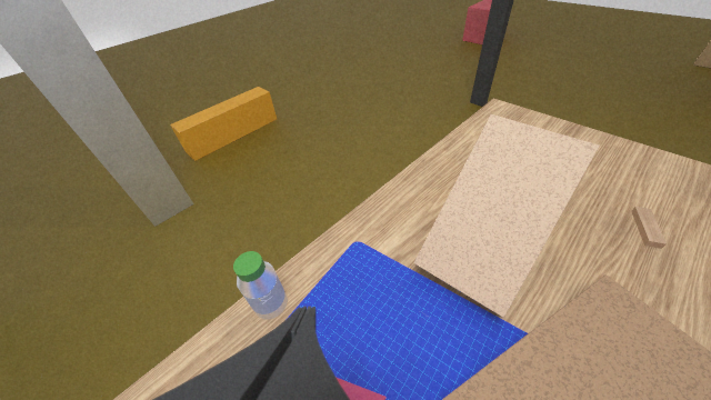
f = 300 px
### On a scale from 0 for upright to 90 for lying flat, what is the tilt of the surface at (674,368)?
90°

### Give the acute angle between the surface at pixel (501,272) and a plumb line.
49°

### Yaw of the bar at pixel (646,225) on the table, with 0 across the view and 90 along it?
72°

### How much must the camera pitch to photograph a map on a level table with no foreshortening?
45°

